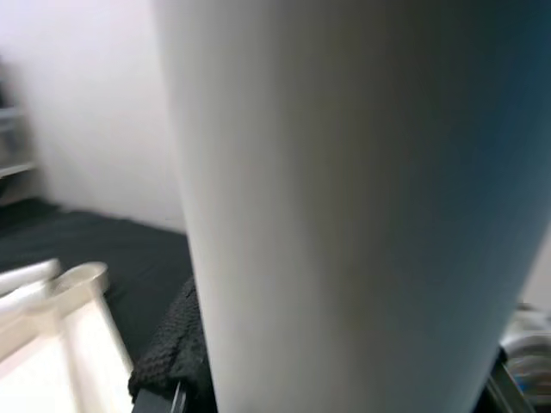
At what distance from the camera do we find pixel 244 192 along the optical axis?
49mm

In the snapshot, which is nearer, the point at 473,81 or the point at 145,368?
the point at 473,81

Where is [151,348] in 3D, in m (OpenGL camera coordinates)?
(-0.026, -0.030, -0.072)

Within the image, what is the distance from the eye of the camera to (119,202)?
2.736ft

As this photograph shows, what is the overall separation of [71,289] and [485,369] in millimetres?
558

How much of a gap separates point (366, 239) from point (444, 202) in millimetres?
11

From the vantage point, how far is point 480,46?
1.45 inches

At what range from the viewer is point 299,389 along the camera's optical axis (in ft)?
0.200

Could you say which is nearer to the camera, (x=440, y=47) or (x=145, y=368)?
(x=440, y=47)

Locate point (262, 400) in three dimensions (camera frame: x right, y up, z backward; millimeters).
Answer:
(-3, -36, -64)

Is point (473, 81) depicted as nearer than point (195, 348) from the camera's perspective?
Yes

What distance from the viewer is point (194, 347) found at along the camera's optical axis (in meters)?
0.070

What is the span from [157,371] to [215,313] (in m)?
0.017

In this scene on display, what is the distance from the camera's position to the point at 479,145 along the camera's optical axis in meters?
0.041

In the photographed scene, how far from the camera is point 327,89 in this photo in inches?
1.61

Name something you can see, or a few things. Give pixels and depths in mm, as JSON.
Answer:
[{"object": "held leg", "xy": [345, 198], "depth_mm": 45}]

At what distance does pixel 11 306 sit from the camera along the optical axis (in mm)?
457

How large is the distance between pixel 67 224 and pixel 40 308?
1.396ft
